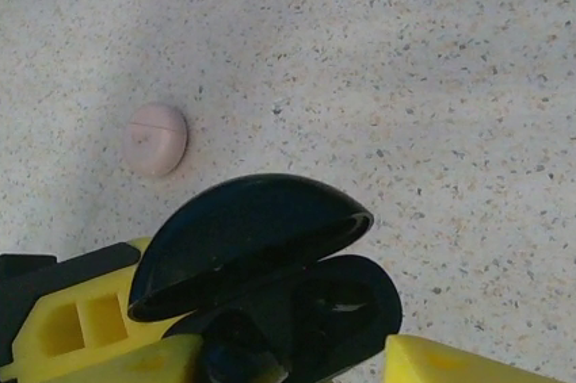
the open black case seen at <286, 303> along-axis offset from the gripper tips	1.1 centimetres.
